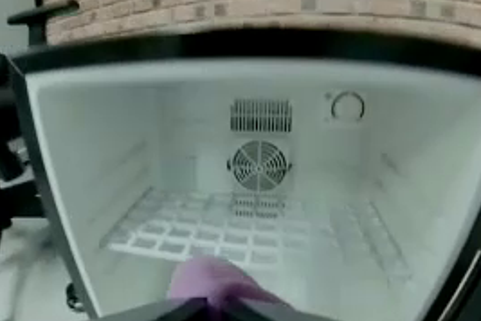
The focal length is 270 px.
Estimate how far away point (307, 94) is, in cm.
36.0
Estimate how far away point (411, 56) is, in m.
0.137
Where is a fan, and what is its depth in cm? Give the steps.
Location: (258, 166)
Endpoints: (240, 146), (278, 185)
Apparent size = √((278 - 240)² + (185 - 146)²) = 54 px
Real size ≈ 8.3 cm
Distance = focal length · real size / apparent size = 270 · 8.3 / 54 = 41.5 cm
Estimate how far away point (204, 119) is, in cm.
40.8
